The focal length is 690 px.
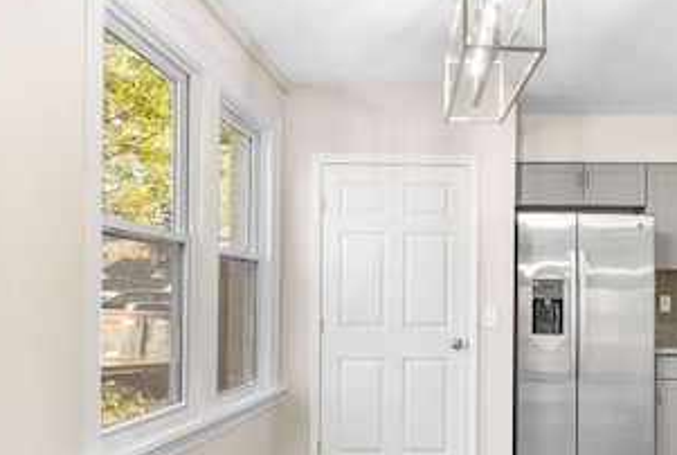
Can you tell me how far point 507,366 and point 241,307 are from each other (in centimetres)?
160

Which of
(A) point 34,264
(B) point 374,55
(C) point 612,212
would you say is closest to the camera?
(A) point 34,264

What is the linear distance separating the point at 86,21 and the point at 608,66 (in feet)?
8.60

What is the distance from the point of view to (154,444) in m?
2.55

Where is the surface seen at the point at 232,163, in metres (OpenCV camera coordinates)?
(-0.54, -0.33, 3.99)

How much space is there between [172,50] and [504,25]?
1.50 metres

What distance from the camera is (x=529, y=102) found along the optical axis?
448 centimetres

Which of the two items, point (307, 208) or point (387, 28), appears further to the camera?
point (307, 208)

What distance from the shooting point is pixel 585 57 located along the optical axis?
360cm

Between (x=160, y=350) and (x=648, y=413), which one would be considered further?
(x=648, y=413)

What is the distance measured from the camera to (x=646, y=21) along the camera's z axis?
311 cm

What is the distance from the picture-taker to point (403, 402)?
13.5ft

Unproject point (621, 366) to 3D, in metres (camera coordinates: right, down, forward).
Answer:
(1.79, 0.87, 4.05)

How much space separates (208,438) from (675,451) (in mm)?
2974

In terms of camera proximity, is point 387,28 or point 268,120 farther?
point 268,120

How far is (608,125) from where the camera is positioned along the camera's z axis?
4648 mm

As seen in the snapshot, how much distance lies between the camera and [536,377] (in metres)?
4.14

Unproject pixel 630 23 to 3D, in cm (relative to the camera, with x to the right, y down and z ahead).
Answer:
(137, -95, 315)

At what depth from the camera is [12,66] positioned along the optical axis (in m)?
1.98

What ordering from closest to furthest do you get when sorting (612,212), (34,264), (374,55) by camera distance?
1. (34,264)
2. (374,55)
3. (612,212)

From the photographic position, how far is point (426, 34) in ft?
11.4

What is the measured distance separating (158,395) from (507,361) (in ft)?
6.81

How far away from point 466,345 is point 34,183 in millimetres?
2699
